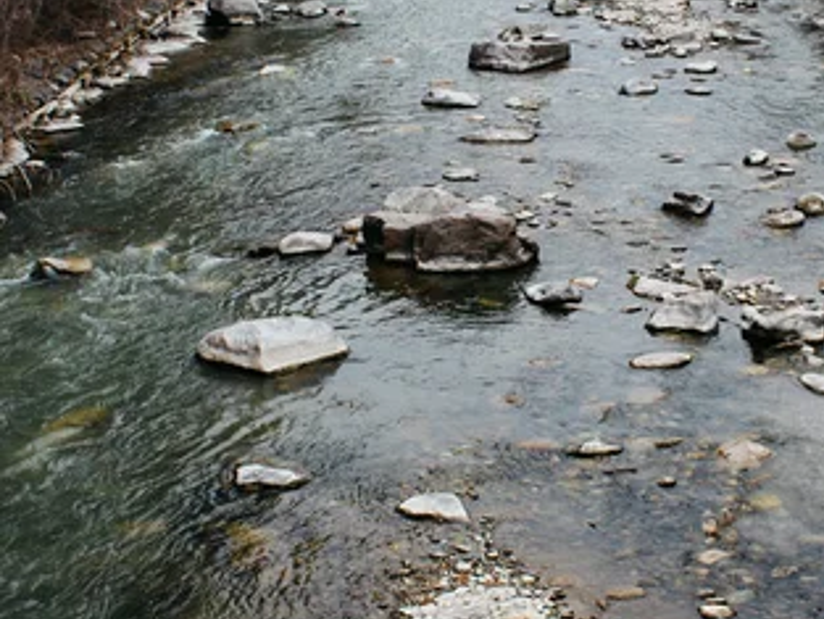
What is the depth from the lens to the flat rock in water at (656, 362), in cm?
864.1
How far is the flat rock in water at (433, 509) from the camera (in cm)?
695.7
